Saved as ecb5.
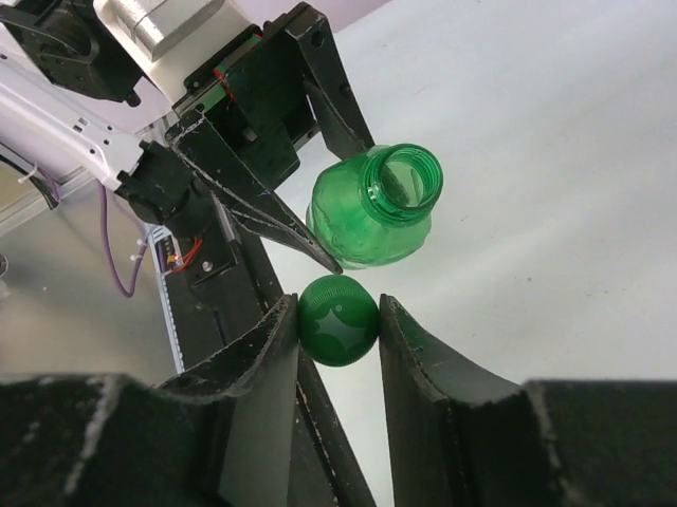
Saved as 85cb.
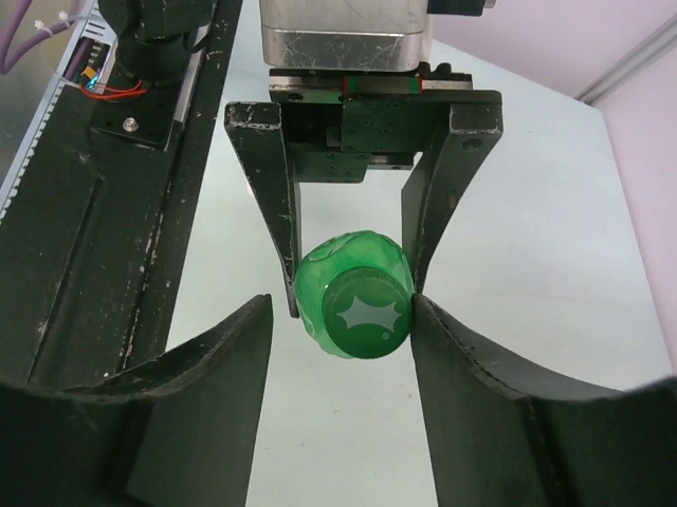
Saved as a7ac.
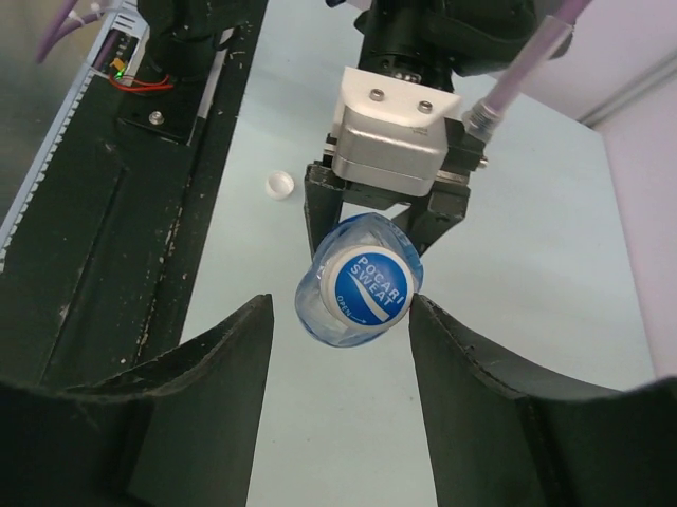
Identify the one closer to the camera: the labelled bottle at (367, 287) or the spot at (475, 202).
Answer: The labelled bottle at (367, 287).
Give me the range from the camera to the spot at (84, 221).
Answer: Around 36.8 cm.
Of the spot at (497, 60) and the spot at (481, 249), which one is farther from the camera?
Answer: The spot at (481, 249).
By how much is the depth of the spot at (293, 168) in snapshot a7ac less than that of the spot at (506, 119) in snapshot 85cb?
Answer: 19.4 cm.
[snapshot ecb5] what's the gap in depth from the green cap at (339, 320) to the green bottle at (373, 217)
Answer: Around 3.7 cm.
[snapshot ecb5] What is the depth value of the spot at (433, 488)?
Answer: Around 6.4 cm.
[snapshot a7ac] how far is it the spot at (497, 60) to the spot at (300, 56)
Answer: Around 41.1 cm.
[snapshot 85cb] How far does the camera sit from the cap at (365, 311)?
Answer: Around 13.6 cm.
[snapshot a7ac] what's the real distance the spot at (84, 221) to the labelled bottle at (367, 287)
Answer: Around 34.0 cm.
